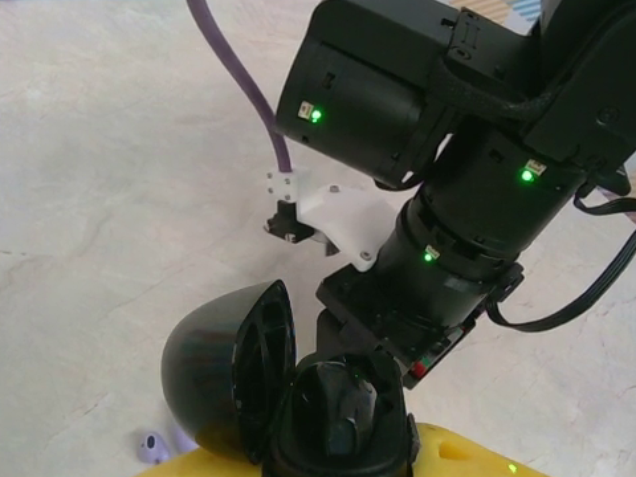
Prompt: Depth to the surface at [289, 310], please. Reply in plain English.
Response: The estimated depth of the surface at [289, 310] from the camera is 10.4cm.

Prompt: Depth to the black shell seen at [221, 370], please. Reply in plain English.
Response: The estimated depth of the black shell seen at [221, 370] from the camera is 6.7cm.

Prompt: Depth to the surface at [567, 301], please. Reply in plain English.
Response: The estimated depth of the surface at [567, 301] from the camera is 46.8cm.

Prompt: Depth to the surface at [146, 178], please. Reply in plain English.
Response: The estimated depth of the surface at [146, 178] from the camera is 39.4cm.

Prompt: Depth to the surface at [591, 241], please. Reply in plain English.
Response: The estimated depth of the surface at [591, 241] from the camera is 54.5cm.

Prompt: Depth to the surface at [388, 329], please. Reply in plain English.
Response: The estimated depth of the surface at [388, 329] from the camera is 25.1cm.

